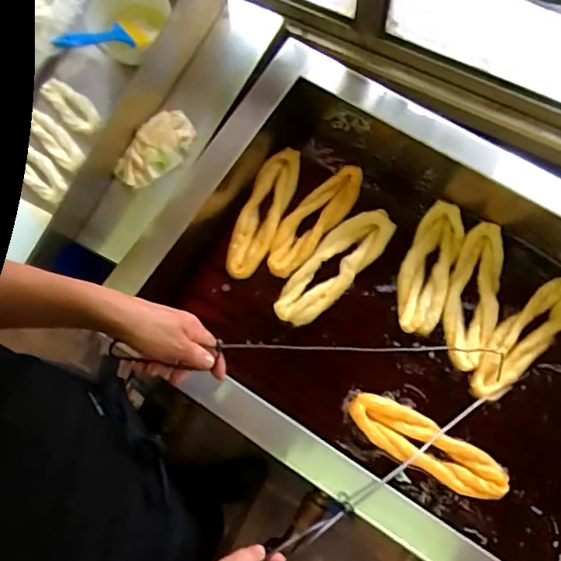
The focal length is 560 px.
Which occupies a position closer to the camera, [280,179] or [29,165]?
[29,165]

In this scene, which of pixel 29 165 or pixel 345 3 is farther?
pixel 345 3

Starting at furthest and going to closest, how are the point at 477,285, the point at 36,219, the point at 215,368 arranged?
the point at 477,285 → the point at 36,219 → the point at 215,368

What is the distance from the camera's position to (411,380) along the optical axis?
34.42 inches

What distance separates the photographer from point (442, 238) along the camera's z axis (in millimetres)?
970

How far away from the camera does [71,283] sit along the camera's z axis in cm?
56.6

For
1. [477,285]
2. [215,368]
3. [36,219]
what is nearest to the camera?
[215,368]

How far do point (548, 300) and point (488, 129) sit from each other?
34.2cm

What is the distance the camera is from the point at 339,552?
2.03 metres

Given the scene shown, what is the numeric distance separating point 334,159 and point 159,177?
1.159ft

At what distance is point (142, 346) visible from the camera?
0.58 metres

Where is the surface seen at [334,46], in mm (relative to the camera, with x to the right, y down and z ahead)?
(103, -449, 1066)

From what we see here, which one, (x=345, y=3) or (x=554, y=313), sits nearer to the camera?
(x=554, y=313)

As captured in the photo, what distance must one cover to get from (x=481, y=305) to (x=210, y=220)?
0.50 meters

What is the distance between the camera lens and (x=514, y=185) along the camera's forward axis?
881mm

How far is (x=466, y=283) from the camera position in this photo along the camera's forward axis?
3.068 feet

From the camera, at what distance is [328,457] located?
2.258ft

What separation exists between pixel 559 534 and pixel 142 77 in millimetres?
954

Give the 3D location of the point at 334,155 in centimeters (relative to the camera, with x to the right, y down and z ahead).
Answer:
(10.4, -24.1, 107.4)

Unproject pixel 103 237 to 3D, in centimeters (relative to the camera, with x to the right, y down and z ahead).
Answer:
(-27.3, -6.6, 86.0)

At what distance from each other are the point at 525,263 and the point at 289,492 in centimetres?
71.5

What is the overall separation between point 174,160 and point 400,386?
0.52 meters

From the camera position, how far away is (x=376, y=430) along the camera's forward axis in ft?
2.57
